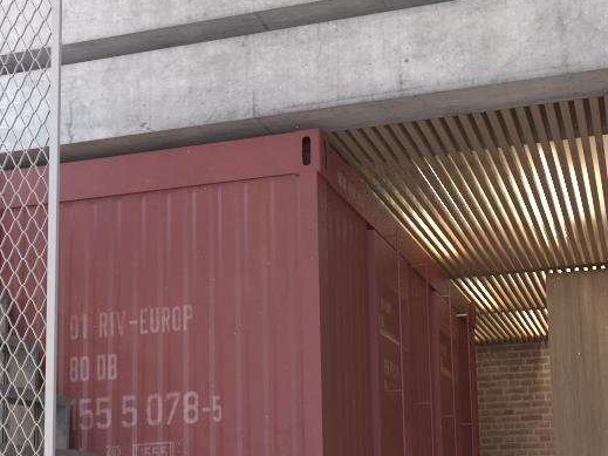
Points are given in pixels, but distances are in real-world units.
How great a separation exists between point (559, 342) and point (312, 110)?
402 centimetres

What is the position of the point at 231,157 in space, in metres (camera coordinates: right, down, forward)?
(-0.37, -0.35, 5.34)

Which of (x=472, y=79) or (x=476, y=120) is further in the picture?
(x=476, y=120)

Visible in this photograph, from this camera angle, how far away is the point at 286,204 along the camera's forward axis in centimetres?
520

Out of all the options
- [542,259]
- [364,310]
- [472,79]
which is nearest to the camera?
[472,79]

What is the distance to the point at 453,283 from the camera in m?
9.18

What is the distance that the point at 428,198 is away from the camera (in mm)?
6606

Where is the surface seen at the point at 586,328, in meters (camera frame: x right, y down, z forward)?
(2.30, 0.82, 8.26)

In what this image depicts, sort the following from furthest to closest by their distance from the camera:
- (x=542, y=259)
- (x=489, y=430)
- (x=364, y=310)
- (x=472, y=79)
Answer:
(x=489, y=430), (x=542, y=259), (x=364, y=310), (x=472, y=79)

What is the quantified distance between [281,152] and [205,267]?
695 mm

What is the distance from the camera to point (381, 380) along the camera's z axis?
5.94 metres

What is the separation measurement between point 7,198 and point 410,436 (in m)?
2.88

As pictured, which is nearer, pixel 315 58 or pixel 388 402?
pixel 315 58

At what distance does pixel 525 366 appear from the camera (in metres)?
12.2

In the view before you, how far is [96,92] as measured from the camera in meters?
5.59

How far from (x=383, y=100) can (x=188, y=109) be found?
1.03 metres

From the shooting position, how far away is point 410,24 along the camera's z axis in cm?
509

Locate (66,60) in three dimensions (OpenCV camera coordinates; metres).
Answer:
(-1.32, -0.92, 5.92)

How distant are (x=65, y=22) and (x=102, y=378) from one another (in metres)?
1.94

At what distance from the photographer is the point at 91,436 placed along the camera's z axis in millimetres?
5234

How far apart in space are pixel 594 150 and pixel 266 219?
2.42 meters

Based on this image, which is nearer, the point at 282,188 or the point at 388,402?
the point at 282,188

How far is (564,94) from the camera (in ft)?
16.4
